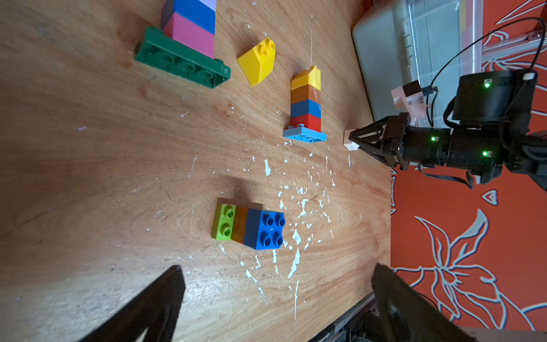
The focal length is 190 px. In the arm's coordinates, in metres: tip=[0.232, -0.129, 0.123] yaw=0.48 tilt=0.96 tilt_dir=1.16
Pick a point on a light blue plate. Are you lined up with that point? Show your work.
Light blue plate: pixel (306, 134)
Where the gripper would land if lowered vertically: (185, 234)
Gap right in the image ≈ 0.139 m
Gap up in the image ≈ 0.100 m
Image right, in the arm's axes = (cos(yaw), sin(yaw)) = (cos(0.48), sin(0.48)) = (0.887, 0.462)
Image up, in the arm's axes = (-sin(yaw), cos(yaw)) = (-0.462, 0.887)
Move = gap right × image right + gap up × image up = 0.139 × (0.887, 0.462) + 0.100 × (-0.462, 0.887) = (0.077, 0.153) m
Goal = tip + move = (0.232, -0.129) + (0.077, 0.153) = (0.309, 0.024) m
Length of the move = √(0.077² + 0.153²) = 0.171 m
Lined up (within 0.02 m)? 0.171 ≥ 0.02, so no
